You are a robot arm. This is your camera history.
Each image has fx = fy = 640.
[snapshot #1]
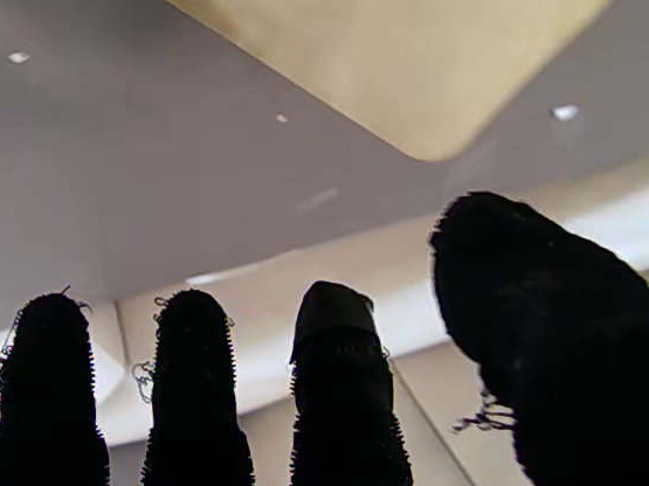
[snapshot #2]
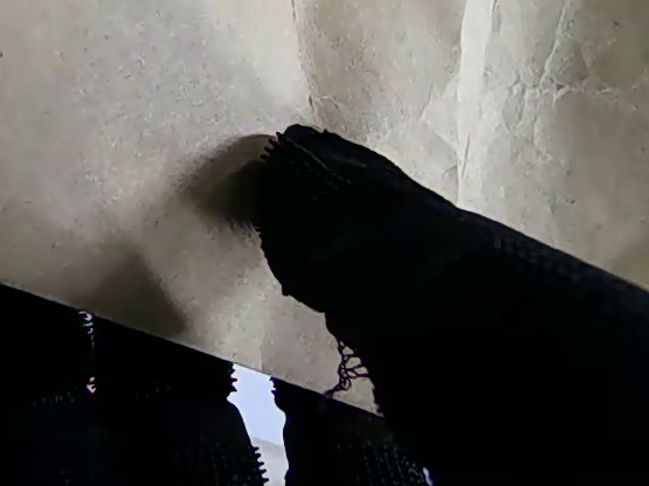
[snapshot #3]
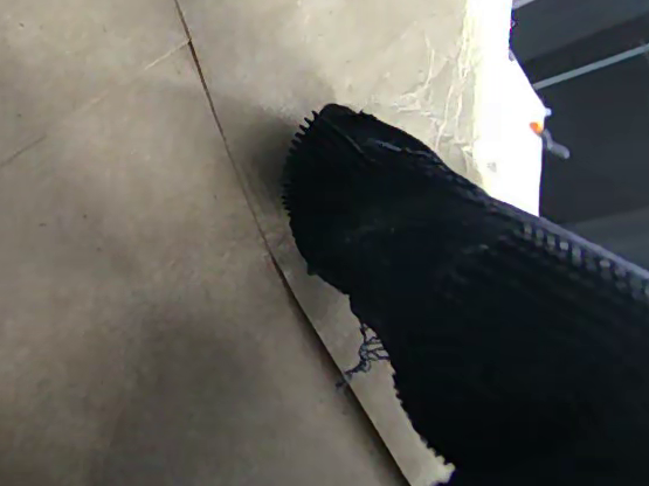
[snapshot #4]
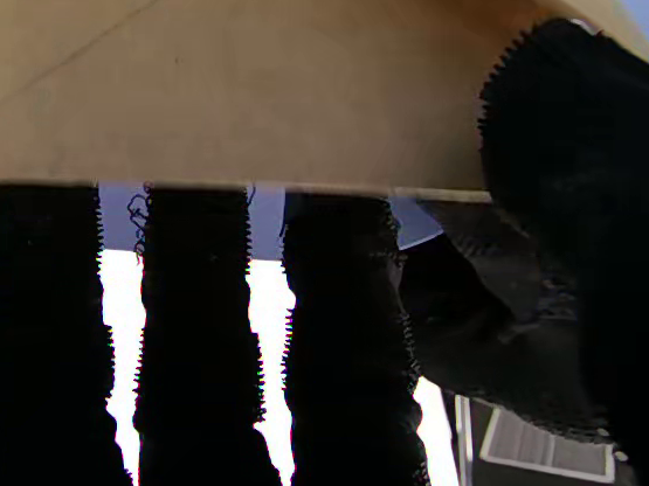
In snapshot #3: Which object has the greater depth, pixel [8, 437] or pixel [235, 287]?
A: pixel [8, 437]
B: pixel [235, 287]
B
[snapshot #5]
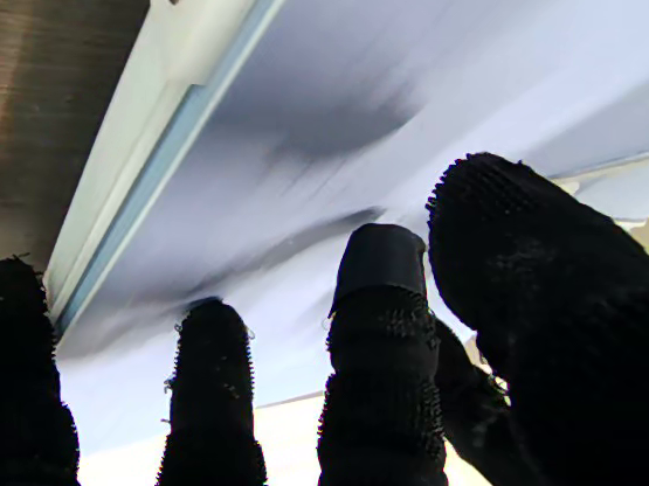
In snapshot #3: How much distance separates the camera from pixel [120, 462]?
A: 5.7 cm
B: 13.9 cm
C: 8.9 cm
C
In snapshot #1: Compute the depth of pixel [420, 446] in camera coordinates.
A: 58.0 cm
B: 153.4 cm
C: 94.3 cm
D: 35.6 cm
A
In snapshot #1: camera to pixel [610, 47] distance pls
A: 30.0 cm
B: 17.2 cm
A
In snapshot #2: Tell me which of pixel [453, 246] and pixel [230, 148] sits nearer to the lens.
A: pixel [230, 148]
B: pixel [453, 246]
B
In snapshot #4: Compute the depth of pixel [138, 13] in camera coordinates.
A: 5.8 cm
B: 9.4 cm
B
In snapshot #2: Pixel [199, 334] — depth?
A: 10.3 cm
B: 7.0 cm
A
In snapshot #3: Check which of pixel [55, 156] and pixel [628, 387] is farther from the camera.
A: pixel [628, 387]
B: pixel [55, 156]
B
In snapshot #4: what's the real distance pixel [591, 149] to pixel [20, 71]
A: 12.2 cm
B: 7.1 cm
B
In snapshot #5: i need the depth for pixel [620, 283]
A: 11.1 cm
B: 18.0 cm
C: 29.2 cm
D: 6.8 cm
D
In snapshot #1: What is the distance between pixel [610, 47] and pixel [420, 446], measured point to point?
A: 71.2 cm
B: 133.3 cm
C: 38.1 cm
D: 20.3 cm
C
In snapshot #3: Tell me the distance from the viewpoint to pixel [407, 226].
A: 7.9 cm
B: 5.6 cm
A
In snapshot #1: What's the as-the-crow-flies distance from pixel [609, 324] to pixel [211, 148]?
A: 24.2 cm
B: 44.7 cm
A
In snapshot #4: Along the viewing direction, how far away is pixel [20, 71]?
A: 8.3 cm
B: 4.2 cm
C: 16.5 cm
A
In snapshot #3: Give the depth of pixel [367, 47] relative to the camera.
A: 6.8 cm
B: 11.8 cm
B
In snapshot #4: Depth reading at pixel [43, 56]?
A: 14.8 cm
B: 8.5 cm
B
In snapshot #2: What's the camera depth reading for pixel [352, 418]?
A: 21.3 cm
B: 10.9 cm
B
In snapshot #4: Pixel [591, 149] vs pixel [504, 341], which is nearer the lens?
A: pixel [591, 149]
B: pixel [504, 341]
A
